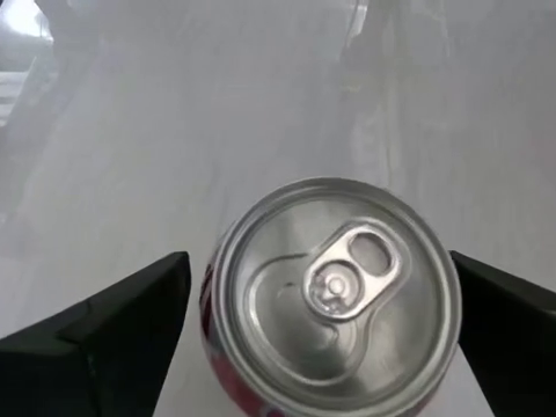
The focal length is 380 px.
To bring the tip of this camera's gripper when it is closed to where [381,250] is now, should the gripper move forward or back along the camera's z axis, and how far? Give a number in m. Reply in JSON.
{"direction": "back", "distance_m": 0.024}

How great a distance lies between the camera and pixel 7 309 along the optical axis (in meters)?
0.206

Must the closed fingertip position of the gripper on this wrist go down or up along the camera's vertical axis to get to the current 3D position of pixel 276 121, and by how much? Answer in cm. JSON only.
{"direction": "up", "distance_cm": 7.8}

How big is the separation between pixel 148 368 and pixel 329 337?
0.039 m

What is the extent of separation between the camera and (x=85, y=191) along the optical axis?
9.23 inches

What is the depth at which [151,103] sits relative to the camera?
10.30 inches

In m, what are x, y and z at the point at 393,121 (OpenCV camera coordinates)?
(0.078, -0.059, 0.254)

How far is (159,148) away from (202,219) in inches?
2.33

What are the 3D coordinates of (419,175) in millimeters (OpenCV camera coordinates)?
(90, -21, 237)

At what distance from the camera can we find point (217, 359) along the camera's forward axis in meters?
0.084

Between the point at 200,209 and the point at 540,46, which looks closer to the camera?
the point at 200,209

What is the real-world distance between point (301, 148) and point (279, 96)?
0.045 m

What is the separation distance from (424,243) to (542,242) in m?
0.181

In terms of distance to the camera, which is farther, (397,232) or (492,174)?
(492,174)

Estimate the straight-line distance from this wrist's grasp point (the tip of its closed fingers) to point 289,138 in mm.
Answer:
155

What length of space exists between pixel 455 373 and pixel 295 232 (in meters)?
0.157

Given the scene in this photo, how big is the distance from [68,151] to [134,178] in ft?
0.168

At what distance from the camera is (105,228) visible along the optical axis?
0.225m

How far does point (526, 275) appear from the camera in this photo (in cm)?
21.0

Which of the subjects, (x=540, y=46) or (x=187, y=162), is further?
(x=540, y=46)

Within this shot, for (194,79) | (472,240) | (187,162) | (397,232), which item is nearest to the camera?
(397,232)

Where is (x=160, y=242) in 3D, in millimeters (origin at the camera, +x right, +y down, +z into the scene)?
(-69, 20, 221)

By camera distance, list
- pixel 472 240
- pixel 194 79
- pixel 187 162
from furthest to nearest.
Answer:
pixel 194 79
pixel 187 162
pixel 472 240

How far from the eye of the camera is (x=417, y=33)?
11.31 inches

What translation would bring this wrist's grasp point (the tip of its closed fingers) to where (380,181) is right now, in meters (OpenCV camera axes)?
(0.052, -0.036, 0.126)

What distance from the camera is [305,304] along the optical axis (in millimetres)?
80

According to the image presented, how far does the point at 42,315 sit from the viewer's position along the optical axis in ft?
0.670
